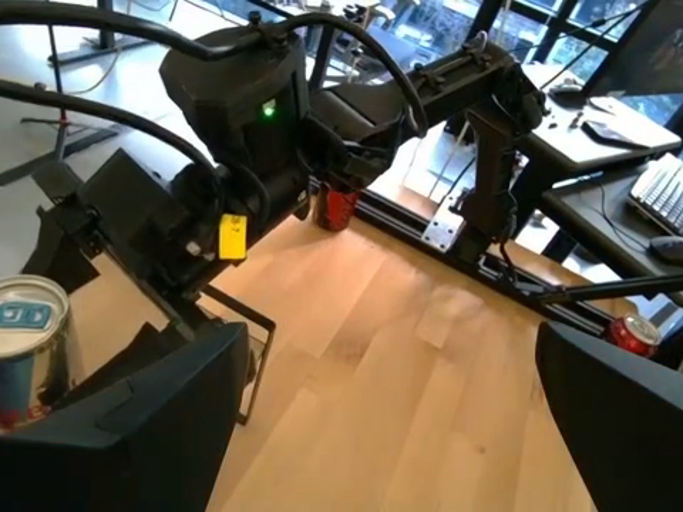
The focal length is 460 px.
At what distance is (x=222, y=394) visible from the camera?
0.091m

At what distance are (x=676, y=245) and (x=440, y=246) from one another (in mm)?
505

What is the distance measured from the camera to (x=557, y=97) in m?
1.218

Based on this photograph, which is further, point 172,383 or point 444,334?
point 444,334

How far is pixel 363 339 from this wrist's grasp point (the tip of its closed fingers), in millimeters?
545

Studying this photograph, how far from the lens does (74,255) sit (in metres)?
0.283

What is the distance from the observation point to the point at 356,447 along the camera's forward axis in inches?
20.76

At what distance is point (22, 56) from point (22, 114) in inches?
22.17

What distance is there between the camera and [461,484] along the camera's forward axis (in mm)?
529

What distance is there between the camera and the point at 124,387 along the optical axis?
72 millimetres

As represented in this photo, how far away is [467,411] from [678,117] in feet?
7.761

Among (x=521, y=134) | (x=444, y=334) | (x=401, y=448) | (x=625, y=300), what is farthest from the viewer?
(x=625, y=300)

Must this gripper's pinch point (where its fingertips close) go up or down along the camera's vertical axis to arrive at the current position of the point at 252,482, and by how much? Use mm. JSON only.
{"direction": "down", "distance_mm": 213}

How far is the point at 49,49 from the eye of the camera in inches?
101.39

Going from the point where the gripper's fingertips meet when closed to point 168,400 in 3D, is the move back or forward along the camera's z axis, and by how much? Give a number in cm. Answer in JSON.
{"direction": "back", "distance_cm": 3.9}

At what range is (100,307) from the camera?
409 millimetres

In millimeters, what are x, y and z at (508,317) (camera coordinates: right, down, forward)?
(279, 103, 764)

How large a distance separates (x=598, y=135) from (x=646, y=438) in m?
1.212

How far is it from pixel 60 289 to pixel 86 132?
226.7 centimetres

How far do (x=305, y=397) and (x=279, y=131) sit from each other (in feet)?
1.223

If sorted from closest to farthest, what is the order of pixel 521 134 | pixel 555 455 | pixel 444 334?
pixel 521 134 < pixel 555 455 < pixel 444 334

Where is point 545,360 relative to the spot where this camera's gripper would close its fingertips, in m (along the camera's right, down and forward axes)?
(0.034, 0.003, -0.009)

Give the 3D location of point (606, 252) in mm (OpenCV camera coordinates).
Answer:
(538, -7, 924)

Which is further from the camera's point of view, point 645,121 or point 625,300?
point 645,121

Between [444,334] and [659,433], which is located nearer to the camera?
[659,433]

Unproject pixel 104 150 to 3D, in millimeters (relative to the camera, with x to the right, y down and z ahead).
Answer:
(-1096, -491, 2133)

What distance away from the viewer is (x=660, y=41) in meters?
0.863
